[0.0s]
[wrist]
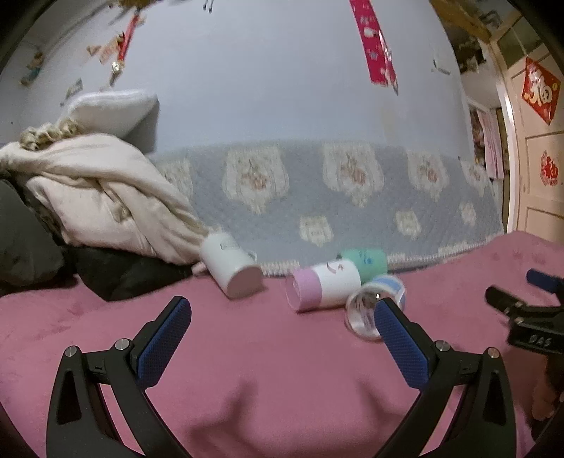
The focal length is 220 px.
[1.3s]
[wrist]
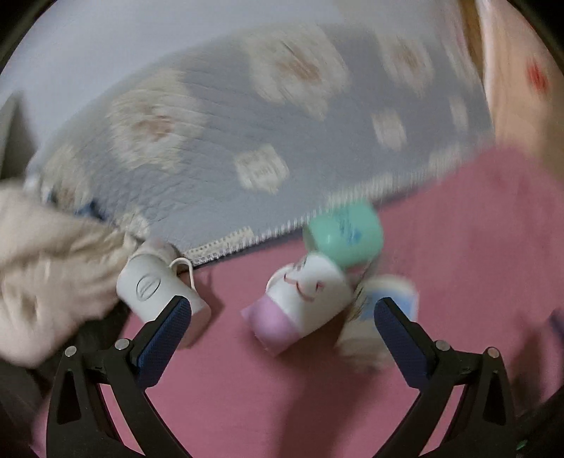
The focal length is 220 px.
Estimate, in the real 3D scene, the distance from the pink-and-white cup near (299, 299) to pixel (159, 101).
15.6 inches

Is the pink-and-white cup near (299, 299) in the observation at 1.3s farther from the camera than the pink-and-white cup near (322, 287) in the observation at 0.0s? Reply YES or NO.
NO

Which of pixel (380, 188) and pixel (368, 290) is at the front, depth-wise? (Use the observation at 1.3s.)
Pixel (368, 290)

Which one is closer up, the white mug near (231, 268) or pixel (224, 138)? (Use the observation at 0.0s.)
The white mug near (231, 268)

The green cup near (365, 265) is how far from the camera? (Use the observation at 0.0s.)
15.0 inches

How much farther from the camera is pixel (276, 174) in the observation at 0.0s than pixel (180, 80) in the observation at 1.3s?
12.6 inches

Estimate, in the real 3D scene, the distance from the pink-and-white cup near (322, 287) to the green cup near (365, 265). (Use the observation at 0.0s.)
4.7 inches

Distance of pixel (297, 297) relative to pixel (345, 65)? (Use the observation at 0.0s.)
32.3 inches

